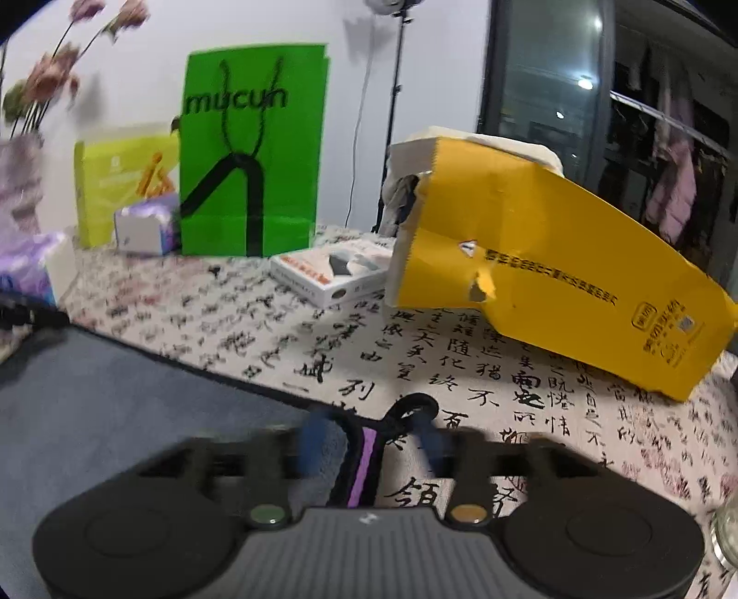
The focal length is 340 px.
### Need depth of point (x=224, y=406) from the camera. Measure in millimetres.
Depth: 174 millimetres.

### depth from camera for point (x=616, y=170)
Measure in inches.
Approximately 82.7 inches.

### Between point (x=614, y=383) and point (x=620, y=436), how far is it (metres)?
My estimate is 0.072 metres.

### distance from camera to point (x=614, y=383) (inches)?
Roughly 9.6 inches from the viewpoint.

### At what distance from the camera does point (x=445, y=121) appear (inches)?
I'd say 55.8 inches.

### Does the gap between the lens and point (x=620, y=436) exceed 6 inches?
Yes

